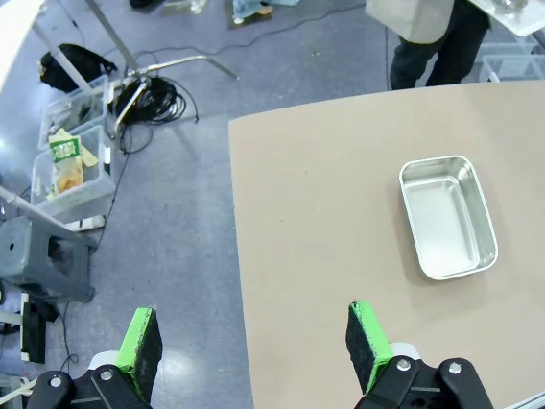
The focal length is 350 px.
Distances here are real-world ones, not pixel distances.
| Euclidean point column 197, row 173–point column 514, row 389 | 1.5 m. |
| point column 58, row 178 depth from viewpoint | 1.7 m. |
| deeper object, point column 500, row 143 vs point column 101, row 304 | Point column 101, row 304. |
